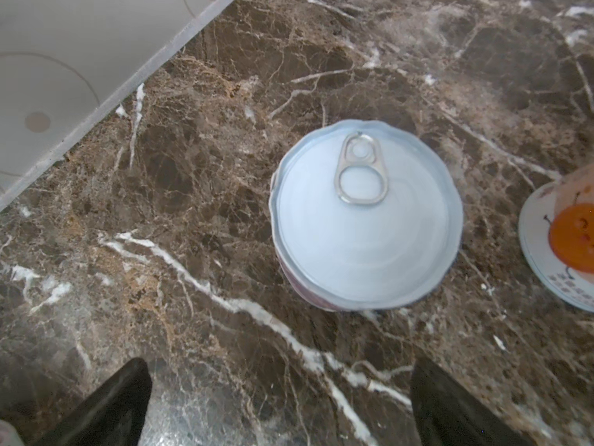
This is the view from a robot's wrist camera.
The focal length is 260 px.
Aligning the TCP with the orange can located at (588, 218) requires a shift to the right.
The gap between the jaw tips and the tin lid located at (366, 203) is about 0.07 m.
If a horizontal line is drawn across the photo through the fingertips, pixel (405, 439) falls below it.
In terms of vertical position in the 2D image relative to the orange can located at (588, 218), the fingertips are further down.
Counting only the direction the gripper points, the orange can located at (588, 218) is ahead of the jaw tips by 0.05 m.
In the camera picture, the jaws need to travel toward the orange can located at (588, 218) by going up.
